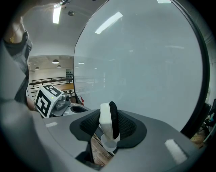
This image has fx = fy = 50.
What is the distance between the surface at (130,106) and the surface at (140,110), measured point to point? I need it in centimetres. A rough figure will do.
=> 3 centimetres
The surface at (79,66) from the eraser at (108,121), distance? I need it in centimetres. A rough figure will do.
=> 57 centimetres
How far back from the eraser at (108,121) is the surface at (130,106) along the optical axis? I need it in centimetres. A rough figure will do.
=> 4 centimetres
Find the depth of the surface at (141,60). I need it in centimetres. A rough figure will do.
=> 10 centimetres
